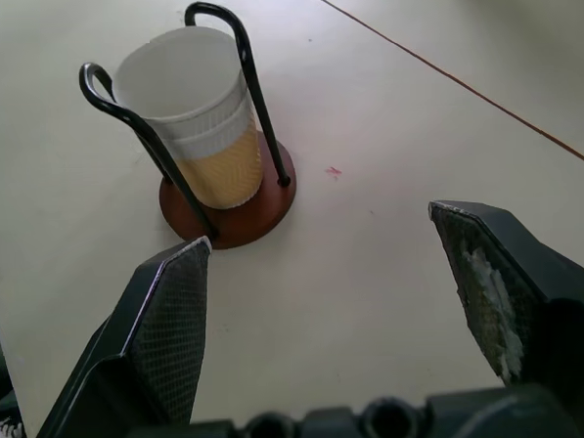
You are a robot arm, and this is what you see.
[request] What depth does the camera see the point at [93, 254] at? No need to be exact. Reply in plain English.
[reply] The point at [93, 254] has a depth from the camera of 27 centimetres.
[request] Which of the point at [13, 337] and the point at [507, 377] is at the greater distance from the camera? Reply in plain English.
[reply] Of the point at [13, 337] and the point at [507, 377], the one farther from the camera is the point at [13, 337].
[request] distance camera the point at [352, 0]
No need to be exact. Reply in plain English.
[reply] The camera sees the point at [352, 0] at a depth of 39 centimetres.
[request] What's the distance from my viewpoint to the point at [145, 12]? No need to be exact. Reply in plain English.
[reply] The distance from the camera to the point at [145, 12] is 40 centimetres.
[request] What's the range from the camera to the point at [201, 168]? No need to be exact. Reply in plain English.
[reply] The point at [201, 168] lies at roughly 23 centimetres from the camera.
[request] How far do you reckon the point at [145, 12] is from the point at [352, 0]? No need to be exact. Reply in plain English.
[reply] A string stretched from the point at [145, 12] to the point at [352, 0] would measure 22 centimetres.
[request] What's the z-distance of the point at [217, 132] from the camera? No need to be exact. Reply in plain English.
[reply] The camera is separated from the point at [217, 132] by 21 centimetres.
[request] How far off is the point at [507, 377] from the point at [217, 132]? No need to be exact. Reply in plain English.
[reply] distance from the point at [217, 132] to the point at [507, 377] is roughly 18 centimetres
